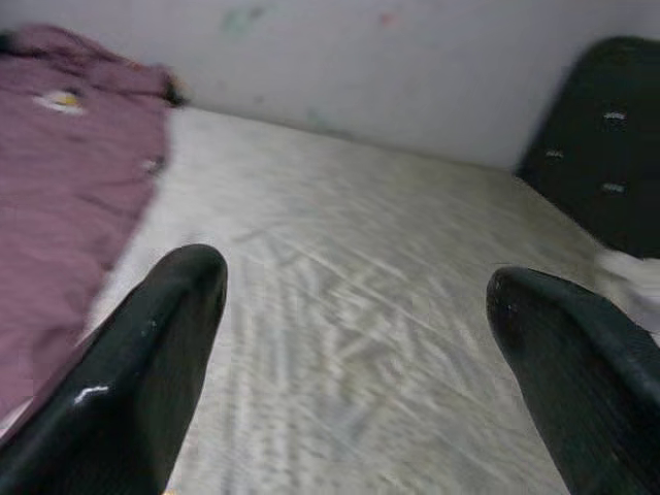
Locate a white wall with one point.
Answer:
(361, 73)

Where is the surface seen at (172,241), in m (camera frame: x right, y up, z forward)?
(-0.263, 0.009, 0.691)

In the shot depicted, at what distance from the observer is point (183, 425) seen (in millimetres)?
79

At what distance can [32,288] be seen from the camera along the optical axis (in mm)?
501

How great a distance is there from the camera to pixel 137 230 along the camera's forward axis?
689mm

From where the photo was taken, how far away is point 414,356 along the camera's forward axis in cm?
62.8

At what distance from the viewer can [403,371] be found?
23.43 inches

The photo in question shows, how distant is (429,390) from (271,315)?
0.810ft

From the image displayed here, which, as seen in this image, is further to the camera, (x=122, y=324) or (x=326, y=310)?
(x=326, y=310)

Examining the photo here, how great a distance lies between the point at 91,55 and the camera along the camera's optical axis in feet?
3.511

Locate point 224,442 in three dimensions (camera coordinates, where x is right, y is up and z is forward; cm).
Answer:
(-11.3, -20.5, 43.8)

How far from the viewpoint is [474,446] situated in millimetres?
523

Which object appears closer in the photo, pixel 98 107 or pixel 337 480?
pixel 337 480

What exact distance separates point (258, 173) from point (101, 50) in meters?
0.568

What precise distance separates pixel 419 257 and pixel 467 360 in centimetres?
27.4

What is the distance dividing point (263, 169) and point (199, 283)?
0.962 metres

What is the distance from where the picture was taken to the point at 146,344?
6.3cm

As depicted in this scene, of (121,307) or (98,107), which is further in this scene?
(98,107)
